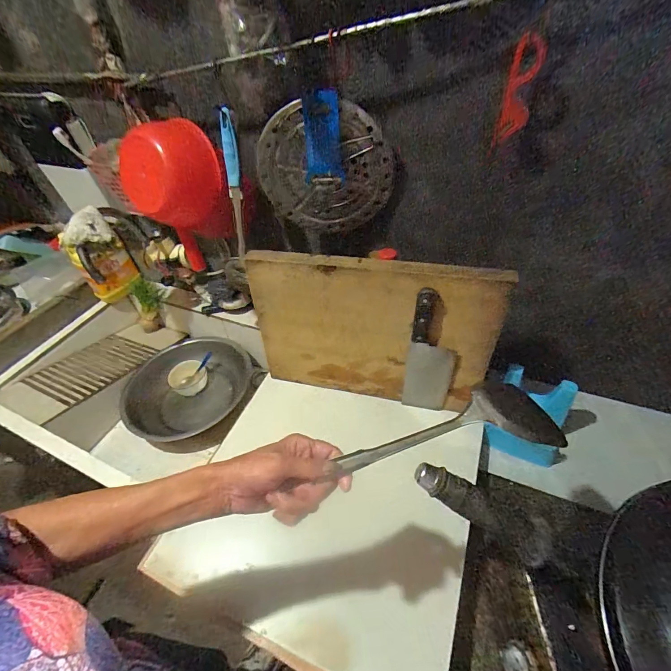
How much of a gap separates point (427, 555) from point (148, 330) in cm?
109.4

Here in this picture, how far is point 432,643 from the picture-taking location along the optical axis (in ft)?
1.633

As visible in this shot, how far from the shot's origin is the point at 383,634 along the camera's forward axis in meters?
0.511

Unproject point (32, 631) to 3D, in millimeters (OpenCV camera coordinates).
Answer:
(-192, 187, 224)

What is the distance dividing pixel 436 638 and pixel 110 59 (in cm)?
113.2

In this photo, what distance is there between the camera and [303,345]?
71.6 cm

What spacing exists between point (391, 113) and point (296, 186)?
0.192 metres

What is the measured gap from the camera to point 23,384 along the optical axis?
3.253 ft

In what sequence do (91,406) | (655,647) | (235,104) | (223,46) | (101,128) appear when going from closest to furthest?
(655,647) < (223,46) < (235,104) < (101,128) < (91,406)

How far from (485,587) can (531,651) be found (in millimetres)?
90

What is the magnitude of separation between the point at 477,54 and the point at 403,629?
0.767m

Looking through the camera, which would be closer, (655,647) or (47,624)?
(47,624)

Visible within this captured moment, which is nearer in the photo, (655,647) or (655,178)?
(655,647)

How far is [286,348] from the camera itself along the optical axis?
73.8cm

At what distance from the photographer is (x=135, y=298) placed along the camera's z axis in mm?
1179

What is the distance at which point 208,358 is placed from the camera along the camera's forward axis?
43.54 inches

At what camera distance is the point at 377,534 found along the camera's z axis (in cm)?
59.4

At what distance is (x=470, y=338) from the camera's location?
0.600m

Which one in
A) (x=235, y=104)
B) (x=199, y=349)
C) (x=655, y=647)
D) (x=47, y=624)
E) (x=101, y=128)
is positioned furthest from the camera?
(x=199, y=349)

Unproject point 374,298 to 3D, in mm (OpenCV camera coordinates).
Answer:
(66, -63, 607)

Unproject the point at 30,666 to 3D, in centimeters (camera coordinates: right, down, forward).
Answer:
(-18.0, 19.5, 20.9)

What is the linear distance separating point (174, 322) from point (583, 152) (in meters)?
1.172
